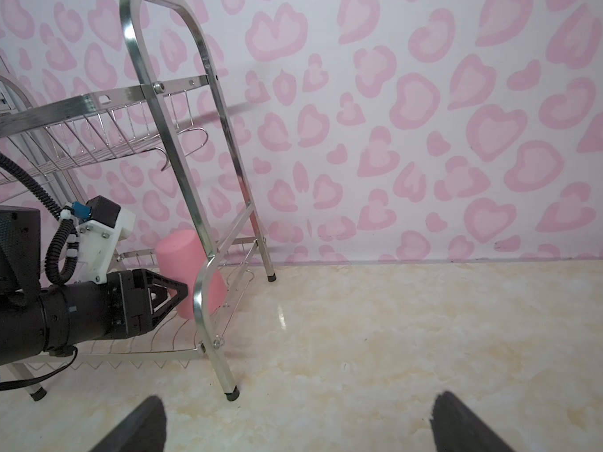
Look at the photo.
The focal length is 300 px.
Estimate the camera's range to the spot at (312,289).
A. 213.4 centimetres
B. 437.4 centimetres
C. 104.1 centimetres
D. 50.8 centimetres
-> D.
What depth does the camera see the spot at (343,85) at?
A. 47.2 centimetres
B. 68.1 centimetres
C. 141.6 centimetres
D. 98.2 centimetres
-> A.
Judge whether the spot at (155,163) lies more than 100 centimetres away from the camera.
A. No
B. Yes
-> A.
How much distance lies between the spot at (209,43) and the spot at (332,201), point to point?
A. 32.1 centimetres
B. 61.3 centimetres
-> A.
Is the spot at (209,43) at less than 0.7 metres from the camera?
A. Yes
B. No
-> A.
